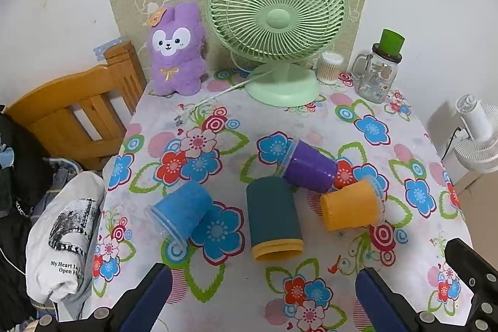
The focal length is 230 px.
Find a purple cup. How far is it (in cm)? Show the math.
Pixel: (306, 168)
Edge pixels: (285, 156), (333, 180)
Size in pixels = √((333 − 285)² + (180 − 156)²) = 54 px
True size ≈ 7.9 cm
Depth = focal length × true size / size in pixels = 230 × 7.9 / 54 = 33.6 cm
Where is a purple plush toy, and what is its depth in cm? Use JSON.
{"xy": [178, 66], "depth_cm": 40.7}
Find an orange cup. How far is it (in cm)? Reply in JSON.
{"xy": [356, 205], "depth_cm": 28.8}
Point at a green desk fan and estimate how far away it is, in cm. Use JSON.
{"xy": [275, 6], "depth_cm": 22.9}
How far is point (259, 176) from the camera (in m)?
0.374
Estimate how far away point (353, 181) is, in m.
0.372
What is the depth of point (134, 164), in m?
0.384
